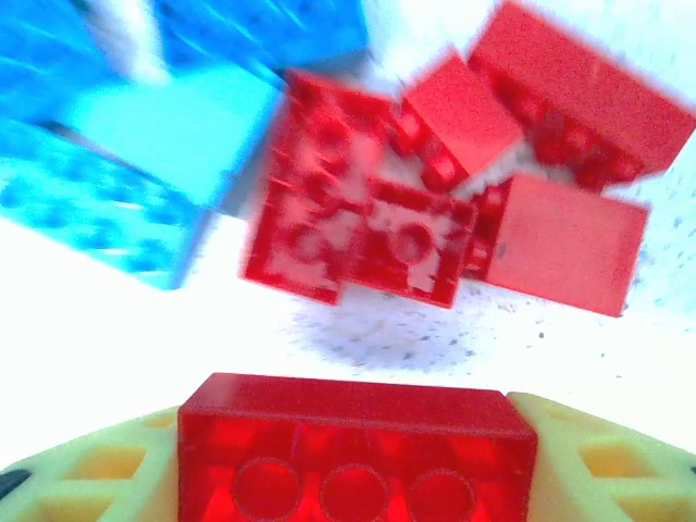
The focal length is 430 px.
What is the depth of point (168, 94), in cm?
12.0
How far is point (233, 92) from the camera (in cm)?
11.9
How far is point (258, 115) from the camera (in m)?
0.12
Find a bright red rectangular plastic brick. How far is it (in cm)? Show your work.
Location: (555, 241)
Endpoints: (480, 221), (634, 263)
Apparent span = √((634 − 480)² + (263 − 221)²) = 160 px
Actual span ≈ 4.2 cm
Depth = focal length × actual span / apparent span = 430 × 4.2 / 160 = 11.3 cm
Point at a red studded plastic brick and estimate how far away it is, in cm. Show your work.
Location: (276, 448)
Endpoints: (178, 448), (535, 448)
Apparent span = 535 − 178 = 357 px
Actual span ≈ 5.9 cm
Depth = focal length × actual span / apparent span = 430 × 5.9 / 357 = 7.1 cm
